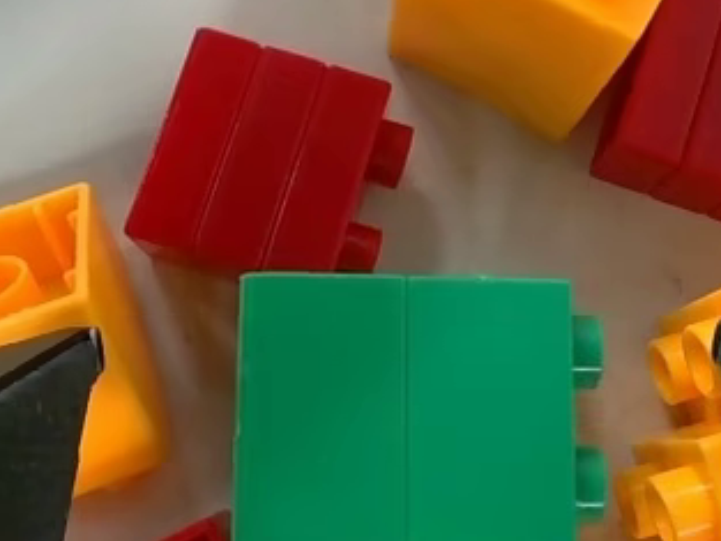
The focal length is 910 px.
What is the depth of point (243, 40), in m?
0.122
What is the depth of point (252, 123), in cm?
11.9
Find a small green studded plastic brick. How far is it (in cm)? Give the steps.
Position in the image: (406, 404)
Edge pixels: (238, 416), (574, 416)
Size in the image = 574 - 238 = 336 px
Real size: about 3.7 cm
Depth = focal length * real size / size in the image = 910 * 3.7 / 336 = 10.0 cm
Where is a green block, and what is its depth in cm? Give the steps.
Position in the image: (319, 429)
Edge pixels: (238, 416), (404, 416)
Size in the image = 404 - 238 = 166 px
Real size: about 1.8 cm
Depth = focal length * real size / size in the image = 910 * 1.8 / 166 = 9.9 cm
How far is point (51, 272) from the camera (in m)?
0.118
